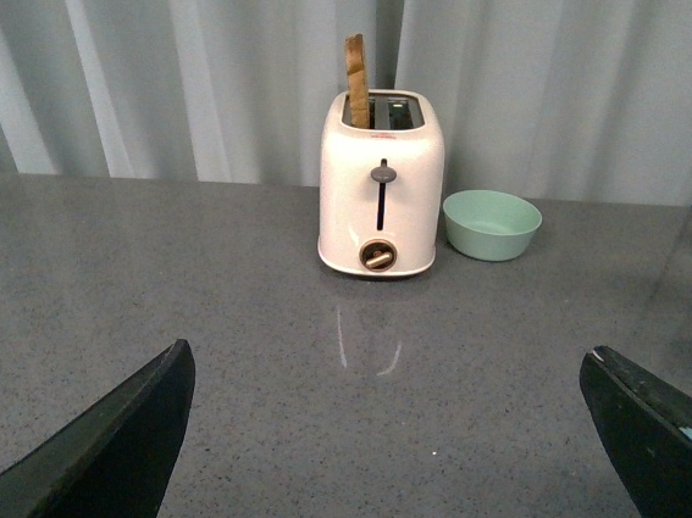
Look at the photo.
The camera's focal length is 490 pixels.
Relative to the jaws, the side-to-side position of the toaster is 3 centimeters right.
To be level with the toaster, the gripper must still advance 36 centimeters.
